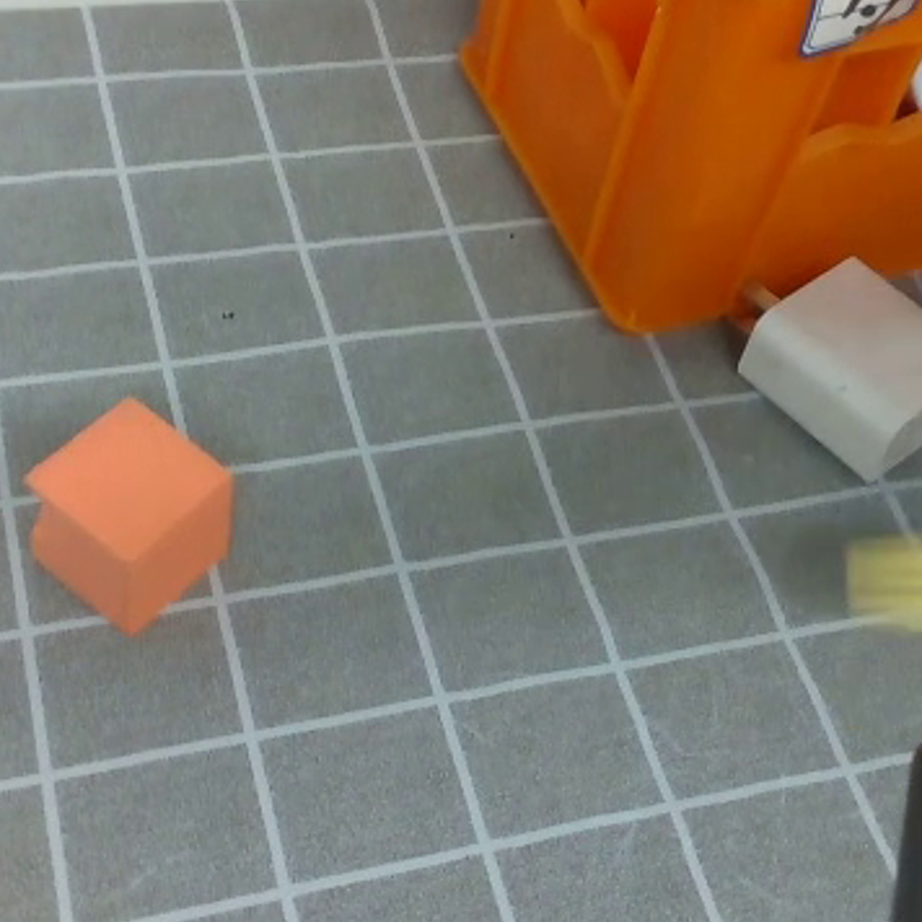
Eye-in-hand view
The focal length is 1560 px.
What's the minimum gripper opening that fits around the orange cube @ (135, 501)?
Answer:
About 2.0 in
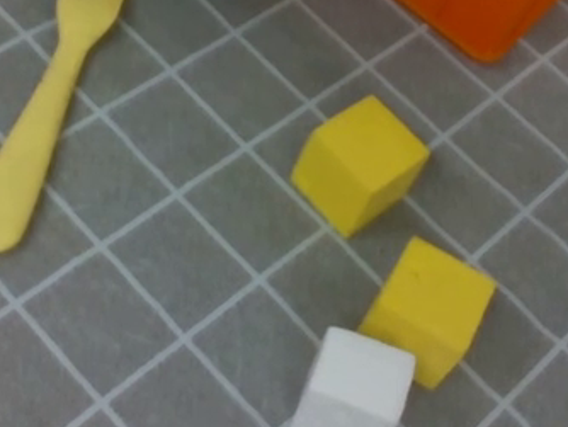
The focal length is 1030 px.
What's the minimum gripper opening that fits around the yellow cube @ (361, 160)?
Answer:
About 1.9 in
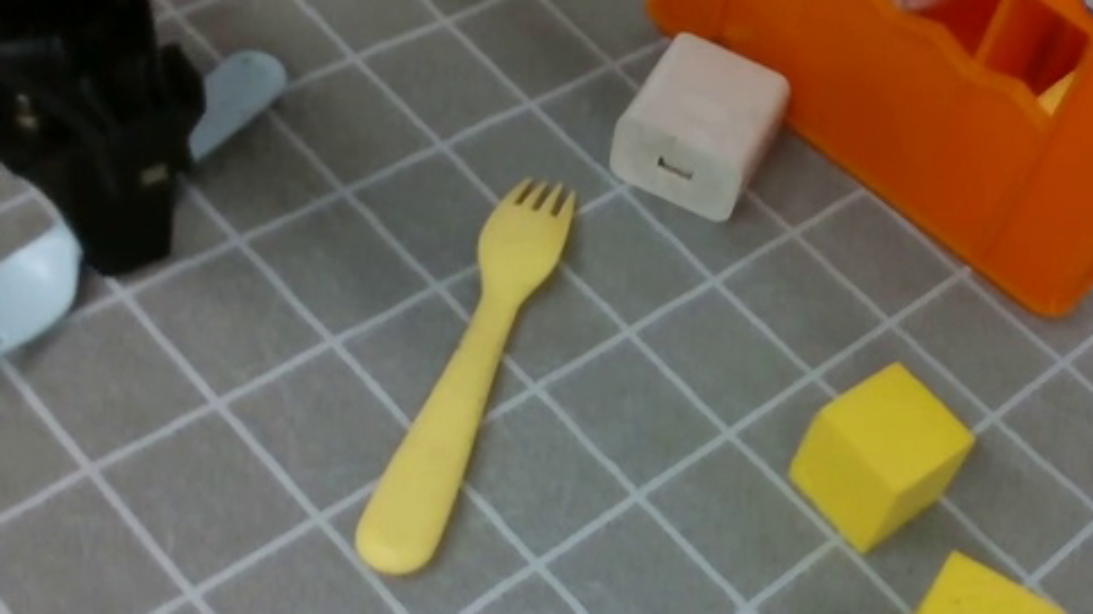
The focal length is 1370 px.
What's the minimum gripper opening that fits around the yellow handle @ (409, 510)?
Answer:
About 0.7 in
